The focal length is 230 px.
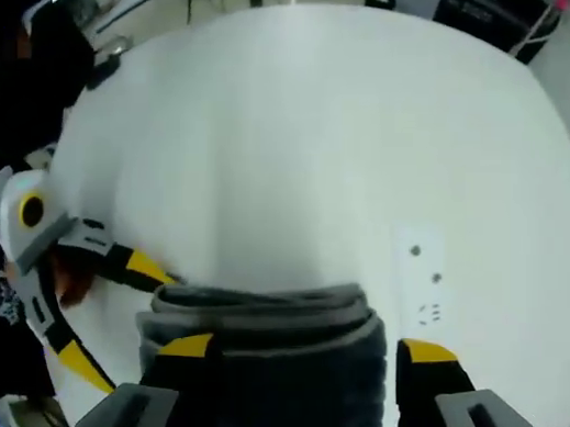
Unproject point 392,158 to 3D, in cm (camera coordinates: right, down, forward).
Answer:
(10.8, -5.8, 21.4)

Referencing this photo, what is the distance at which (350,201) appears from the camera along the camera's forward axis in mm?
205

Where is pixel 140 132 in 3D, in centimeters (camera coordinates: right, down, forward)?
(-19.6, -11.4, 25.7)

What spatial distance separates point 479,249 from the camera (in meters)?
0.179

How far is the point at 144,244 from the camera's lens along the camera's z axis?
0.213 metres

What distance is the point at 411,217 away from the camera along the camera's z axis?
7.71 inches

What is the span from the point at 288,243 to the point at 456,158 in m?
0.213

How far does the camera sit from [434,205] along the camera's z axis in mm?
197

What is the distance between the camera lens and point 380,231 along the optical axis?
7.68 inches

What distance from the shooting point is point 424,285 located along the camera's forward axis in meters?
0.177

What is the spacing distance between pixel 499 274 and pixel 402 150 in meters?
0.179

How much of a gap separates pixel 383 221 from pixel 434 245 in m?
0.057

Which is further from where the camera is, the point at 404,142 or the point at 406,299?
the point at 404,142

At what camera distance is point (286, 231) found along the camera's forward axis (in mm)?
203

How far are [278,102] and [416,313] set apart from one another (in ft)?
0.853

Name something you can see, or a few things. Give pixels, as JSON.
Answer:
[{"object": "towel", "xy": [287, 394]}]

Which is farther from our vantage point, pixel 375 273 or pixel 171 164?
pixel 171 164

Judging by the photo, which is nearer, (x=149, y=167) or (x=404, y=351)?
(x=404, y=351)
